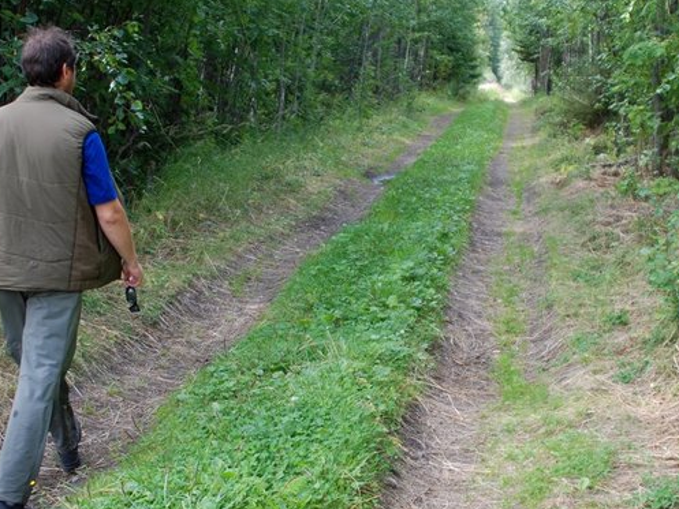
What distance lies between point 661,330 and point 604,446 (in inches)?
56.3

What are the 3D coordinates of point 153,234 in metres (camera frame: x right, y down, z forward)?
(-1.95, -0.22, 8.13)

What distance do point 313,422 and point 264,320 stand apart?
90.3 inches

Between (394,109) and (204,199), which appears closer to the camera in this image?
(204,199)

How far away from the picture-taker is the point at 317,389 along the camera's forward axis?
15.5 ft

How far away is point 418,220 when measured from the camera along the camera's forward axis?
958 centimetres

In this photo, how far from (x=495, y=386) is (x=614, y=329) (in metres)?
1.13

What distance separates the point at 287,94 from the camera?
16.9 meters

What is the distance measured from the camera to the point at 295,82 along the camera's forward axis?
16.3 m

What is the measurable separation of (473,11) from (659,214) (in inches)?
1337

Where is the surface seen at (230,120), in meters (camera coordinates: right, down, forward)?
(-1.97, -2.42, 13.90)

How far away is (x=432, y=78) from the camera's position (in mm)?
39562

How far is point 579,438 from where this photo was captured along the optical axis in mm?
4305

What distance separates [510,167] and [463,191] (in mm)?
4849

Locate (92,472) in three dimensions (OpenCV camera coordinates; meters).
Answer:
(-1.35, 1.19, 4.28)

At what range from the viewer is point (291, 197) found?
11159 mm

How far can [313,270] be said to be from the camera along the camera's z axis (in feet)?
24.9

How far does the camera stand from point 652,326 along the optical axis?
555 centimetres

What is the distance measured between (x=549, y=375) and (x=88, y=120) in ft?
11.7

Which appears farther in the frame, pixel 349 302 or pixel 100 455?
pixel 349 302

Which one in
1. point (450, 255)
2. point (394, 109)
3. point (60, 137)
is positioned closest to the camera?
point (60, 137)

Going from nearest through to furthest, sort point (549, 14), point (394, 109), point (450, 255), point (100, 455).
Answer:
point (100, 455) < point (450, 255) < point (549, 14) < point (394, 109)

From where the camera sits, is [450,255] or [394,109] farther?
[394,109]
